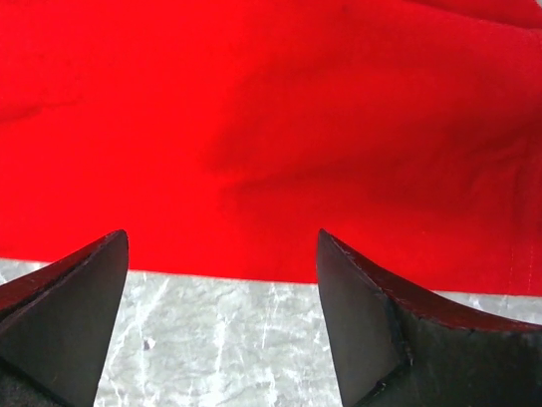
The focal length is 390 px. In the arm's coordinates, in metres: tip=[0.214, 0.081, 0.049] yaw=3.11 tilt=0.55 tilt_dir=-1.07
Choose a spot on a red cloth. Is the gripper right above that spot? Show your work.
Red cloth: pixel (218, 108)
Spot straight below the gripper: (248, 202)
Offset right in the image ≈ -0.014 m
Offset up in the image ≈ 0.043 m
Image right, in the arm's axes = (cos(yaw), sin(yaw)) = (cos(3.11), sin(3.11)) = (-1.000, 0.032)
Image up, in the arm's axes = (-sin(yaw), cos(yaw)) = (-0.032, -1.000)
Move = offset right * image right + offset up * image up = -0.014 * (-1.000, 0.032) + 0.043 * (-0.032, -1.000) = (0.013, -0.043) m
New position = tip + move = (0.214, 0.081) + (0.013, -0.043) = (0.227, 0.038) m
Distance to move = sqrt(0.013^2 + (-0.043)^2) = 0.045 m
Lined up (within 0.02 m)? 0.045 >= 0.02, so no
